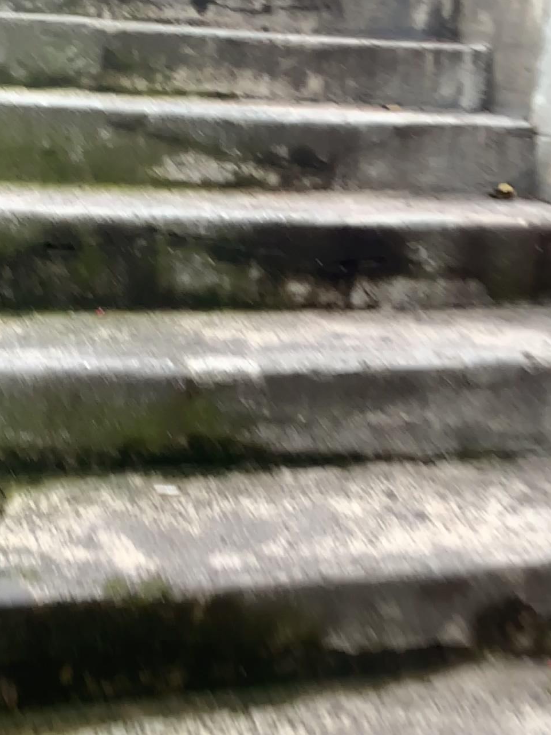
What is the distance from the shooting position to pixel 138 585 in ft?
3.54

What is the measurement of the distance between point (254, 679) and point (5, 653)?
0.31m

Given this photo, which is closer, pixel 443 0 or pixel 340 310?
pixel 340 310

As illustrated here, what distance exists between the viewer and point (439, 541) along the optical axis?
123 cm

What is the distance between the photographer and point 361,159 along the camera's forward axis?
190 cm

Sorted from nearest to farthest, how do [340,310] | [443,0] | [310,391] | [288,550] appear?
[288,550] → [310,391] → [340,310] → [443,0]

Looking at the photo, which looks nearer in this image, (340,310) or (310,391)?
(310,391)

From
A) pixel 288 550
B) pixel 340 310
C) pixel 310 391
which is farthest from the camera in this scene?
pixel 340 310

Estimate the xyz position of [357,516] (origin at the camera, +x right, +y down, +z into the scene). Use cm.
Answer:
(12, 21, 128)

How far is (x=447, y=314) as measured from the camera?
164cm

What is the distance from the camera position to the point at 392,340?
147 cm

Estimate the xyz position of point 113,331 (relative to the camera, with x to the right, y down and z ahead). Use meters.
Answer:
(-0.25, -0.06, 1.41)

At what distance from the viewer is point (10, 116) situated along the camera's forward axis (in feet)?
5.74

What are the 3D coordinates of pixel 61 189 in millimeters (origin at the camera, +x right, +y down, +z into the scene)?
(-393, -326, 1663)

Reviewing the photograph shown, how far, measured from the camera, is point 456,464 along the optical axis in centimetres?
144

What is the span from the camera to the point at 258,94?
2.06m

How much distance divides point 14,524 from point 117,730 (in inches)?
11.6

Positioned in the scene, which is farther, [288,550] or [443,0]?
[443,0]

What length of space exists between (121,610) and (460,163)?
4.24 ft

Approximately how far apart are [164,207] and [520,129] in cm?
83

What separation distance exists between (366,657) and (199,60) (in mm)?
1410

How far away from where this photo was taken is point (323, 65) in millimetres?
2143

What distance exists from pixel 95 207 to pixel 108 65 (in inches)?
22.3
